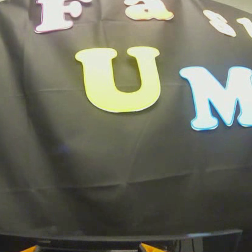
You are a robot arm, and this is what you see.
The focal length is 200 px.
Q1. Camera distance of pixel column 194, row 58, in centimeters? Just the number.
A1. 79.0

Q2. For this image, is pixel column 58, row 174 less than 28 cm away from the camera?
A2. No

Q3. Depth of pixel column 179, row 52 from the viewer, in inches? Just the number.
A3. 31.3

